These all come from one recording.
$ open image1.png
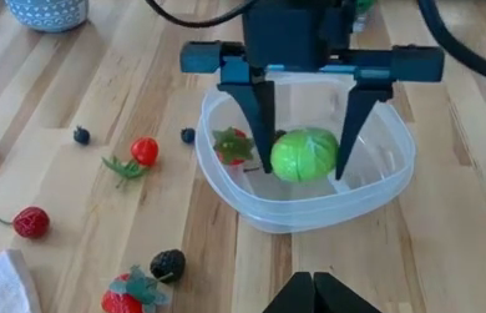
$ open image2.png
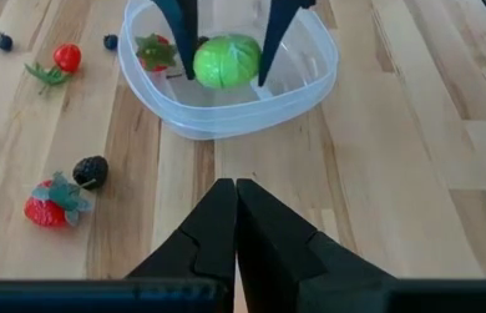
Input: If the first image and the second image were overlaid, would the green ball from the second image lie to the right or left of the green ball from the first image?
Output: Left.
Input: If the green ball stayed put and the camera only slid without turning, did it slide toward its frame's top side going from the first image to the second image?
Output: No.
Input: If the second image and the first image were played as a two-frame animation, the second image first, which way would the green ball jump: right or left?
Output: Right.
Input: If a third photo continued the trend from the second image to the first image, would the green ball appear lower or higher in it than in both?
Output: Lower.
